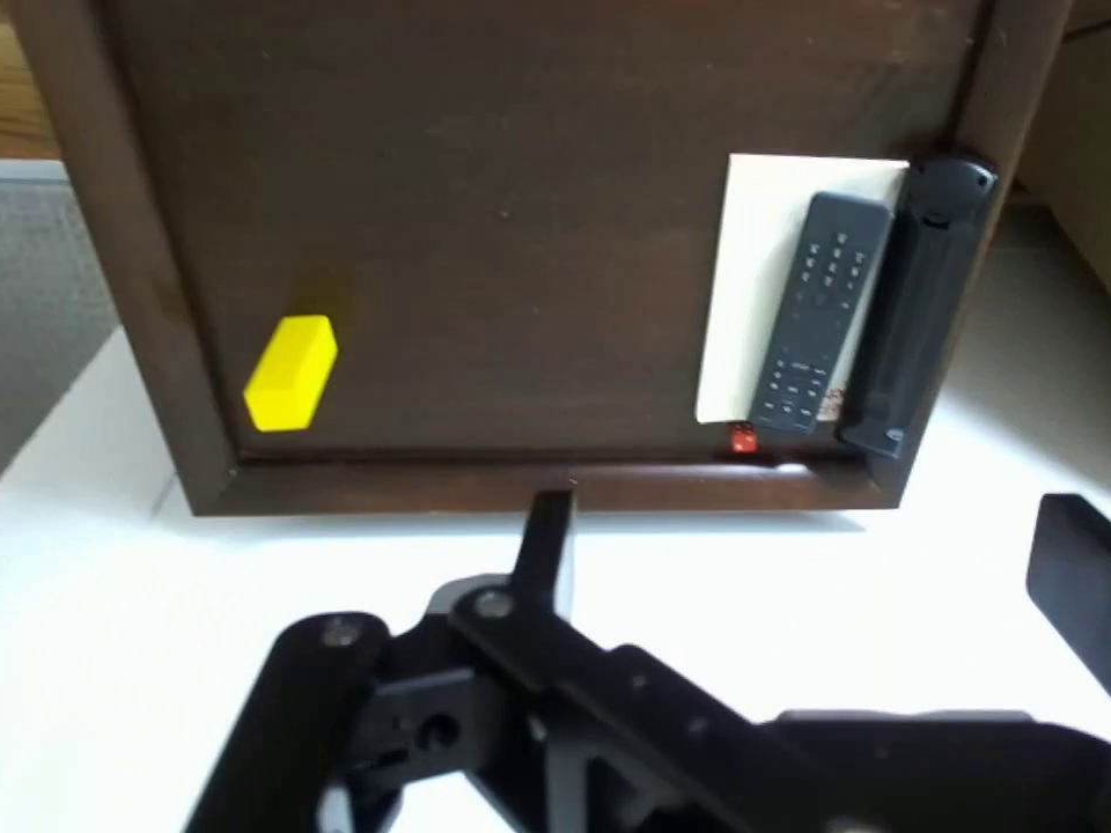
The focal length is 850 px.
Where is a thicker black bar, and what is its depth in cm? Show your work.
Position in the image: (926, 307)
Opposite edges: (869, 453), (961, 159)
Apparent size = sqrt((961 - 869)**2 + (453 - 159)**2) = 308 px
Physical size ~ 19.8 cm
Depth = focal length * physical size / apparent size = 850 * 19.8 / 308 = 54.6 cm
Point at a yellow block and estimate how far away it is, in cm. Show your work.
Position in the image: (293, 373)
Opposite edges: (268, 432), (313, 315)
Apparent size = sqrt((313 - 268)**2 + (432 - 315)**2) = 125 px
Physical size ~ 7.7 cm
Depth = focal length * physical size / apparent size = 850 * 7.7 / 125 = 52.4 cm
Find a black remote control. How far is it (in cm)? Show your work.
Position in the image: (824, 307)
Opposite edges: (779, 305), (852, 327)
Apparent size = sqrt((852 - 779)**2 + (327 - 305)**2) = 76 px
Physical size ~ 4.6 cm
Depth = focal length * physical size / apparent size = 850 * 4.6 / 76 = 51.4 cm
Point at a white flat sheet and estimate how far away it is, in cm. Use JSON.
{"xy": [744, 256], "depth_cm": 51.8}
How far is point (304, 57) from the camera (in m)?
0.43
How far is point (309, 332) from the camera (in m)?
0.52
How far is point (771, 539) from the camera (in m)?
0.65
